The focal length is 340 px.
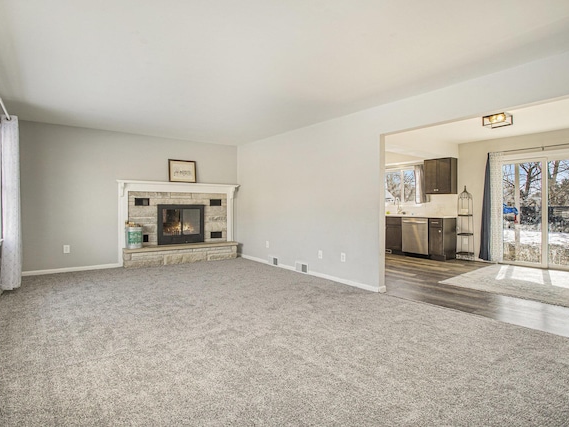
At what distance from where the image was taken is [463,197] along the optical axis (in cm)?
709

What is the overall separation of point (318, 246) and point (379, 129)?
188cm

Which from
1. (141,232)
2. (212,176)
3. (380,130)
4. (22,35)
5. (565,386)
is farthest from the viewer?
(212,176)

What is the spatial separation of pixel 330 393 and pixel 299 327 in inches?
40.4

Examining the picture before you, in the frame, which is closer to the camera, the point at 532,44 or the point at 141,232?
the point at 532,44

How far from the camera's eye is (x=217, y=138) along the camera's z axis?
6207 millimetres

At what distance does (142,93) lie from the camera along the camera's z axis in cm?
368

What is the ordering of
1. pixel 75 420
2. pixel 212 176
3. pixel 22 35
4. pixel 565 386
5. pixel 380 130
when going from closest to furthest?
pixel 75 420, pixel 565 386, pixel 22 35, pixel 380 130, pixel 212 176

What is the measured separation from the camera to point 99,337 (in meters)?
2.64

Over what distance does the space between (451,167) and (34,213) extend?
7.49 metres

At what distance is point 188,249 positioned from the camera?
601cm

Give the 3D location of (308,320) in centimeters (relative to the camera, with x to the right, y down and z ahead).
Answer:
(22, 98, 309)

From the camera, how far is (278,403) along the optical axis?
1789mm

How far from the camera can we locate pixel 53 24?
2.29 m

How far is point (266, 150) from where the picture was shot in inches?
244

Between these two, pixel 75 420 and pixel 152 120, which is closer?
pixel 75 420

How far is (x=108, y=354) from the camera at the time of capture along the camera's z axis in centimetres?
234

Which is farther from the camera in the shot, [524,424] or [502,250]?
[502,250]

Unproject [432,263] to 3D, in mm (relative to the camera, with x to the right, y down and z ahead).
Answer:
(2783, 942, 6419)

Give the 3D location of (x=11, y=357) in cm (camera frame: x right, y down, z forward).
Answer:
(-187, 99, 226)

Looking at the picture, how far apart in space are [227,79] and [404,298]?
3.07 metres

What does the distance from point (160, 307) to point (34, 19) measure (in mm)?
2606

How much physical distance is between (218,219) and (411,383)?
17.5 ft
